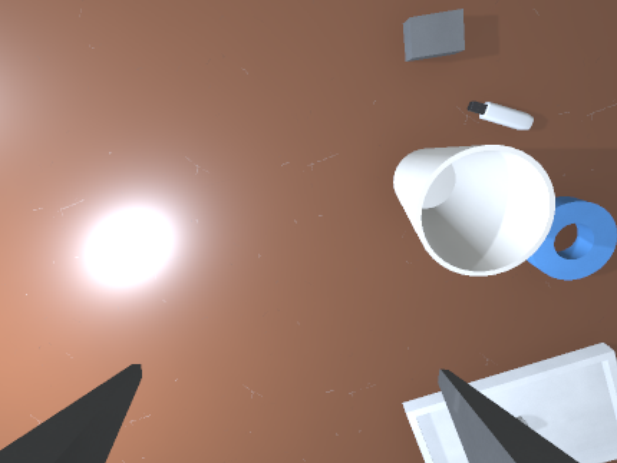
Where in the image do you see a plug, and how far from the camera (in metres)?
(501, 115), 0.293 metres

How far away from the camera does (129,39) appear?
28.3 centimetres

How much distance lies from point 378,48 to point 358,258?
0.18 m

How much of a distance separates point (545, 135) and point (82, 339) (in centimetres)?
46.3

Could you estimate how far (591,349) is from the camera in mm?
366

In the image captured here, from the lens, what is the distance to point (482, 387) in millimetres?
371

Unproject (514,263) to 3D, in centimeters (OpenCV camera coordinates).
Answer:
(12.0, 1.7, 22.4)

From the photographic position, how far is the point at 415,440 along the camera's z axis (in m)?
0.40

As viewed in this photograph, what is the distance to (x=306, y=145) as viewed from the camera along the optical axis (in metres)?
0.31

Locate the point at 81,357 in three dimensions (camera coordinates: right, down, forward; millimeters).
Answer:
(-228, 124, 375)

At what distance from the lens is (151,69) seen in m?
0.29

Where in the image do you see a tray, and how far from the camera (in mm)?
(547,402), 385 mm

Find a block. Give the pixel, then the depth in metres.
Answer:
(434, 35), 0.266 metres

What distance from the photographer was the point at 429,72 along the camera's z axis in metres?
0.29

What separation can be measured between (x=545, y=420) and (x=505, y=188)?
275 mm

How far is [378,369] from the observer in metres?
0.38

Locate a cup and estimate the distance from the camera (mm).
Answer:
[477,205], 282 mm

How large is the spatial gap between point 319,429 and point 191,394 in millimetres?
135
